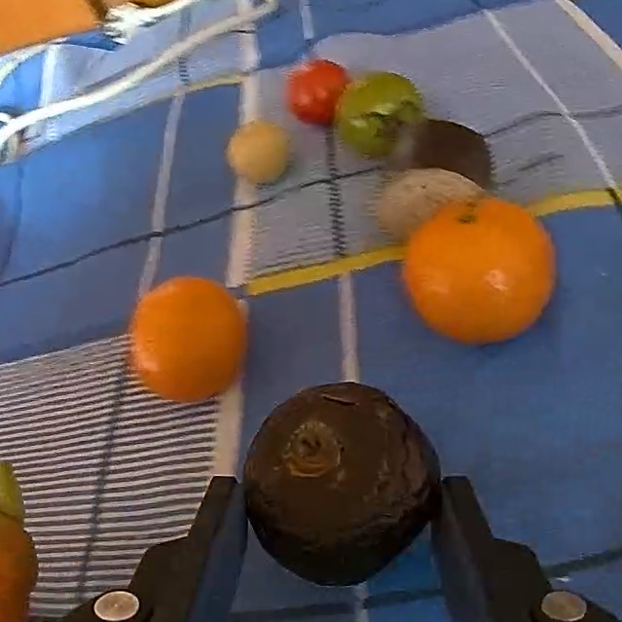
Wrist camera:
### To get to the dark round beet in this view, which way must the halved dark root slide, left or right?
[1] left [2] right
1

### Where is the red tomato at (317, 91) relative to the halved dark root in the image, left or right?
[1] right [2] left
2

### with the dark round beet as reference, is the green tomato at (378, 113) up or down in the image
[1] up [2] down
1

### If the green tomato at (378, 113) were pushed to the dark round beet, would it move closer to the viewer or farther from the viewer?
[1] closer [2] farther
1

